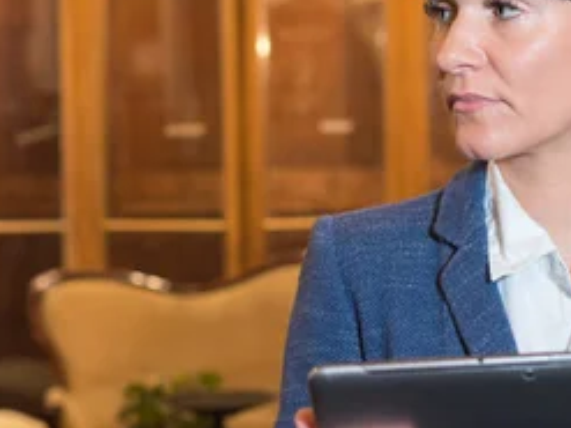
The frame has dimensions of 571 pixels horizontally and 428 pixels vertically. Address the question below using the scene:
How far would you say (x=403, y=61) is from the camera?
17.6 ft

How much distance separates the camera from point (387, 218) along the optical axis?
129 cm

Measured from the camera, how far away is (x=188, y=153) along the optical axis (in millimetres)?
5498

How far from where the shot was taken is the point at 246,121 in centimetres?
544

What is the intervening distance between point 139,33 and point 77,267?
0.87m

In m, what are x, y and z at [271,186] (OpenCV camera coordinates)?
(-0.05, -0.10, 5.45)

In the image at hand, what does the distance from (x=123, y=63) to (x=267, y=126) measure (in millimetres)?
574

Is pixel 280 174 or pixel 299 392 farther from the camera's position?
pixel 280 174

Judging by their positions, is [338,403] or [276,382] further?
[276,382]

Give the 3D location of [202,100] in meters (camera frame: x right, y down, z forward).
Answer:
(-0.30, -0.41, 5.49)

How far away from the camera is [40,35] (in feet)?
18.2

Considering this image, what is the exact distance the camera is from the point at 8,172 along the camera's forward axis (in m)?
5.57

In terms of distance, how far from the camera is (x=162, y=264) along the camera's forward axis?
218 inches

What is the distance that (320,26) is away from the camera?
213 inches

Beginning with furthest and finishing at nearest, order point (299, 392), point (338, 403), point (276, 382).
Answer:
point (276, 382)
point (299, 392)
point (338, 403)

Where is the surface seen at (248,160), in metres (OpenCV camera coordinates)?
(-0.13, -0.19, 5.44)

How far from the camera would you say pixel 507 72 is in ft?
3.89

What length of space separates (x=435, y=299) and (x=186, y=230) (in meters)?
4.29

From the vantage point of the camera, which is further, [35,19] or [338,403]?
[35,19]

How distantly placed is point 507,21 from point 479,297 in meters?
0.22

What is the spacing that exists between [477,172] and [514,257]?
0.10 m

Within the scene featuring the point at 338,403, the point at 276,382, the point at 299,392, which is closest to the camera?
the point at 338,403

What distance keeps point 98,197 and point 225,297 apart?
0.84 m
